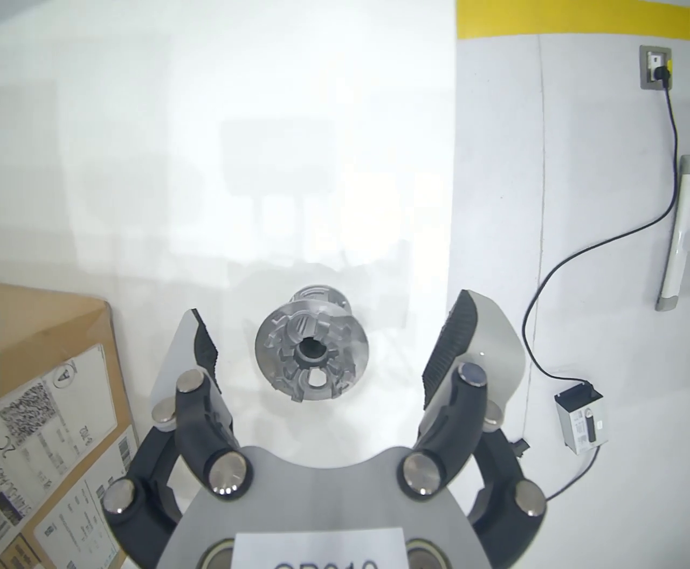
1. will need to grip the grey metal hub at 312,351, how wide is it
approximately 5.3cm
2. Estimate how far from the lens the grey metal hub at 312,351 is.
approximately 12.5cm
